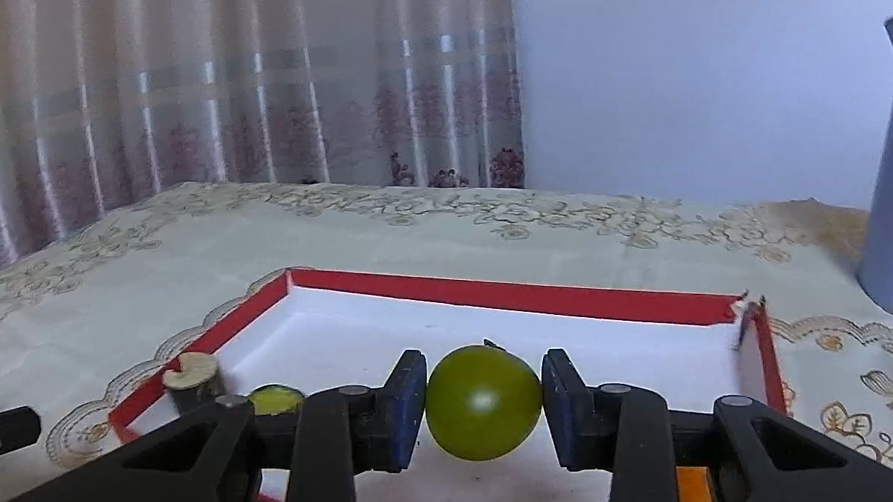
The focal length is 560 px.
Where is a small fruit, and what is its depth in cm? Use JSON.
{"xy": [481, 391], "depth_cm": 12.8}
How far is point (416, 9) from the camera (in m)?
1.17
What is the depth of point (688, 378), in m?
0.29
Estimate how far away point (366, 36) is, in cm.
106.3
